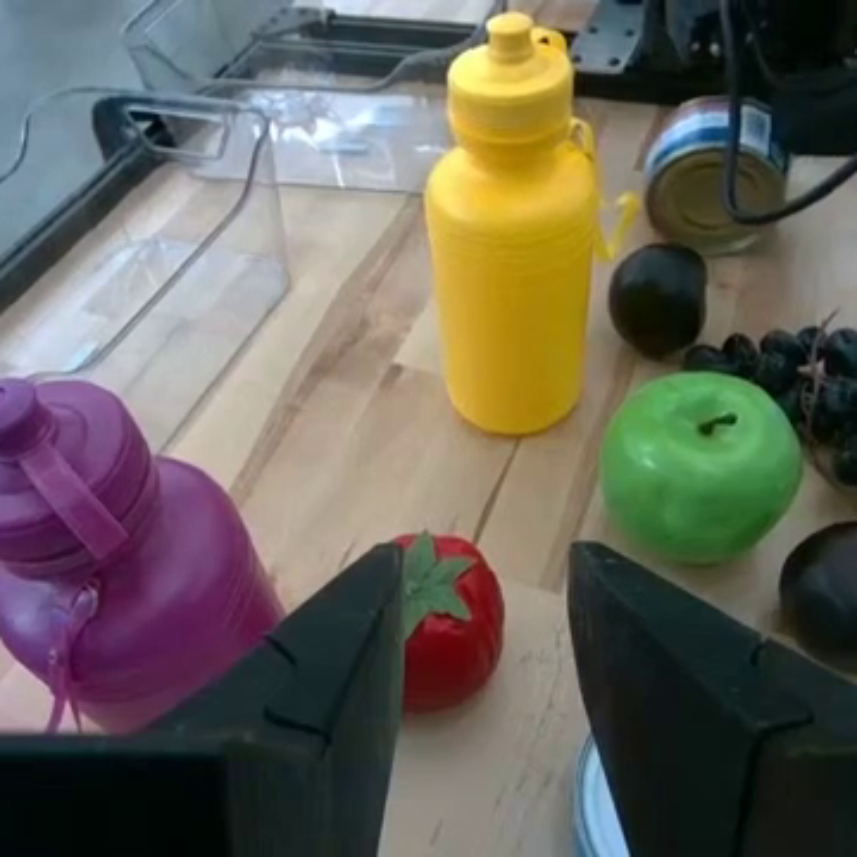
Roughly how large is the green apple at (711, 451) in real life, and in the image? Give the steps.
True size ~ 7.9 cm
Edge pixels: (628, 535), (768, 395)
Size in the image = sqrt((768 - 628)**2 + (535 - 395)**2) = 198 px
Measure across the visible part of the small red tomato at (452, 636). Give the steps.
True size ~ 6.1 cm
Edge pixels: (448, 537), (455, 704)
Size in the image = sqrt((455 - 448)**2 + (704 - 537)**2) = 167 px
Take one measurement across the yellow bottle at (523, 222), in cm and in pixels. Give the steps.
True size ~ 6.9 cm
Edge pixels: (430, 233), (596, 214)
Size in the image = sqrt((596 - 430)**2 + (233 - 214)**2) = 167 px
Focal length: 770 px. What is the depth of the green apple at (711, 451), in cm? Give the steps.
Distance from the camera = focal length * true size / size in the image = 770 * 7.9 / 198 = 30.7 cm
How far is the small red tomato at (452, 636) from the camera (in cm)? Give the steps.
Distance from the camera = focal length * true size / size in the image = 770 * 6.1 / 167 = 28.1 cm
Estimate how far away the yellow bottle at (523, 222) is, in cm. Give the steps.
Distance from the camera = focal length * true size / size in the image = 770 * 6.9 / 167 = 31.8 cm
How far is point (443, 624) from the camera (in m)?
0.273
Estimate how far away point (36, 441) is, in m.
0.170
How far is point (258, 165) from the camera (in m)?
0.587
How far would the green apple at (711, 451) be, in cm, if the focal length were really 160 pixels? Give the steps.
Distance from the camera = focal length * true size / size in the image = 160 * 7.9 / 198 = 6.4 cm
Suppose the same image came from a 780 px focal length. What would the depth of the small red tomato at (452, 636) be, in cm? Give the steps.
Distance from the camera = focal length * true size / size in the image = 780 * 6.1 / 167 = 28.5 cm
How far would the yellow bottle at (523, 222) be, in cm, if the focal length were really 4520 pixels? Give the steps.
Distance from the camera = focal length * true size / size in the image = 4520 * 6.9 / 167 = 186.8 cm
